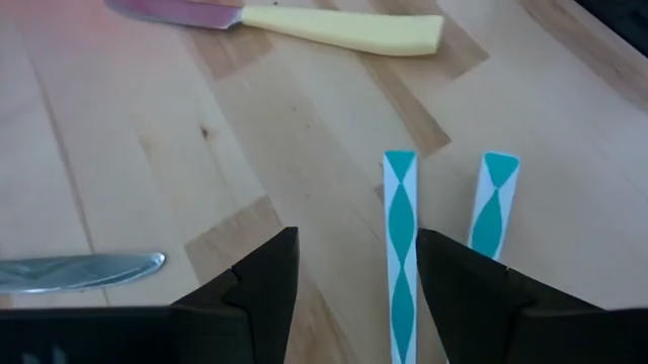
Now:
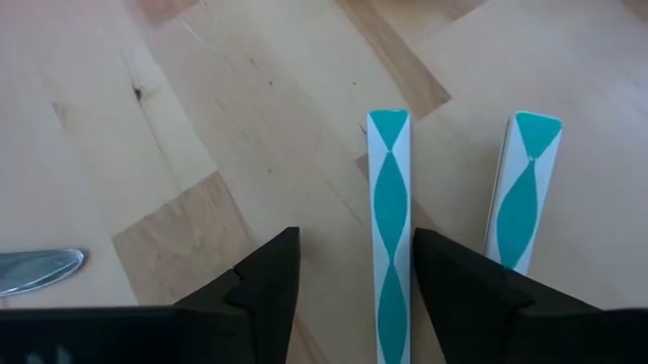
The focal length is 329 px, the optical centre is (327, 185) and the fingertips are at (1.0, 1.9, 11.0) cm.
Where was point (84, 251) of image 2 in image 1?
[164, 254]
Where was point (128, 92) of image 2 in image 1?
[197, 132]
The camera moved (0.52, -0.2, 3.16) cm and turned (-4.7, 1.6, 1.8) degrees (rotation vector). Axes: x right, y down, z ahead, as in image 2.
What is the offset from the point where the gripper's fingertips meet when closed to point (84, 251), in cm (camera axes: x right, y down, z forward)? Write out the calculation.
Same point in image 1: (164, 254)
Lens distortion: small
Corrected for the turn = (164, 254) rotated by (4.7, -1.6, -1.8) degrees = (157, 232)
Disparity in x = 157 - 84 = 73 px
Pixels from centre = 157 - 327 = -170 px
Depth = (focal length * move right - pixels from centre * move ahead) / disparity = (329 * 0.52 - (-170) * 3.16) / 73 = (171.08 - (-537.2)) / 73 = 708.28 / 73 = 9.7 cm
Right of the camera = (x - centre x) * depth / focal length = (84 - 327) * 9.7 / 329 = -7.2 cm
Down from the camera = (y - centre y) * depth / focal length = (251 - 185) * 9.7 / 329 = 1.9 cm
From the fingertips = (right, down, depth) - fingertips = (-7.2, 1.9, 9.7) - (1.0, 1.9, 11.0) = (-8.2, 0.0, -1.3) cm
Between the fingers? no
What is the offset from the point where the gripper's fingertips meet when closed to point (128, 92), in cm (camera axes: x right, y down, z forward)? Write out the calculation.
Same point in image 1: (197, 132)
Lens distortion: small
Corrected for the turn = (197, 132) rotated by (4.7, -1.6, -1.8) degrees = (182, 107)
Disparity in x = 182 - 128 = 54 px
Pixels from centre = 182 - 327 = -145 px
Depth = (focal length * move right - pixels from centre * move ahead) / disparity = (329 * 0.52 - (-145) * 3.16) / 54 = (171.08 - (-458.2)) / 54 = 629.28 / 54 = 11.7 cm
Right of the camera = (x - centre x) * depth / focal length = (128 - 327) * 11.7 / 329 = -7.1 cm
Down from the camera = (y - centre y) * depth / focal length = (92 - 185) * 11.7 / 329 = -3.3 cm
From the fingertips = (right, down, depth) - fingertips = (-7.1, -3.3, 11.7) - (1.0, 1.9, 11.0) = (-8.1, -5.2, 0.7) cm
Between the fingers? no
